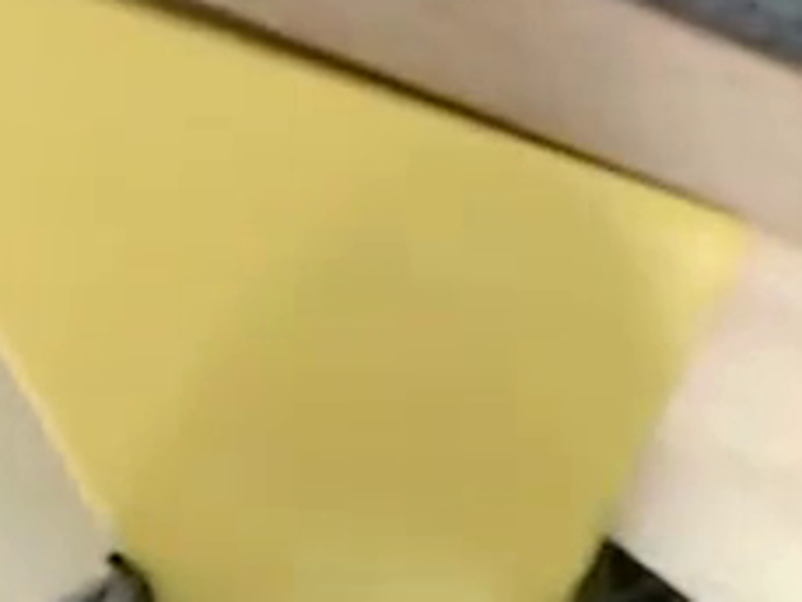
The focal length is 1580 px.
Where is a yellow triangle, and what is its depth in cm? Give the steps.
Location: (344, 341)
Edge pixels: (49, 428), (522, 142)
Span in the image = √((522 − 49)² + (428 − 142)²) = 553 px
Physical span ≈ 3.9 cm
Distance = focal length × physical span / span in the image = 1580 × 3.9 / 553 = 11.1 cm
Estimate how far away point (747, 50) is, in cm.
10.4
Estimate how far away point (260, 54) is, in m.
0.102
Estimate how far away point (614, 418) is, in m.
0.114
